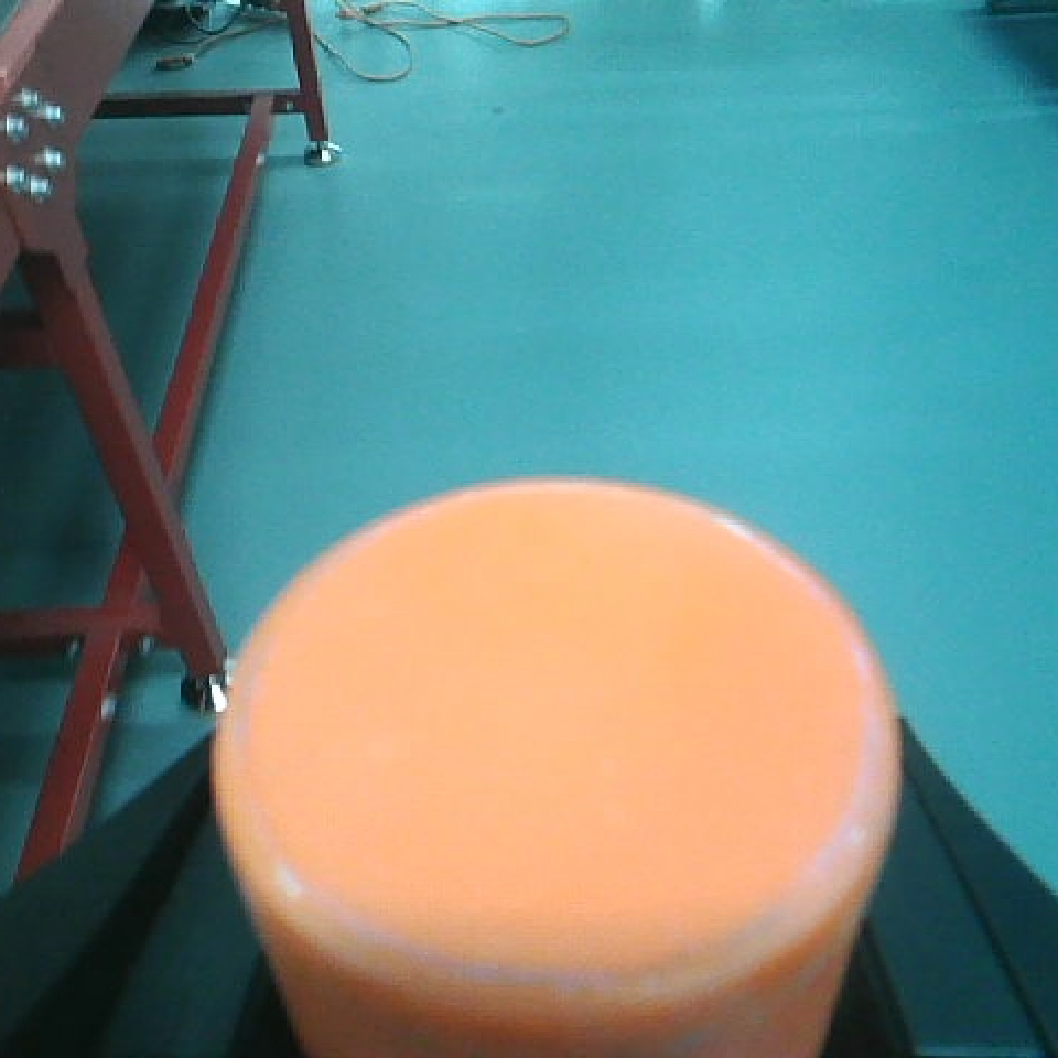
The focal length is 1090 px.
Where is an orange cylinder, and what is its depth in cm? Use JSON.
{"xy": [558, 752], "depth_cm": 8.0}
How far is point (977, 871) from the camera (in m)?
0.09
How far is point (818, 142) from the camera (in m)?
2.37
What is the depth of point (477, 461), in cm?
161.8
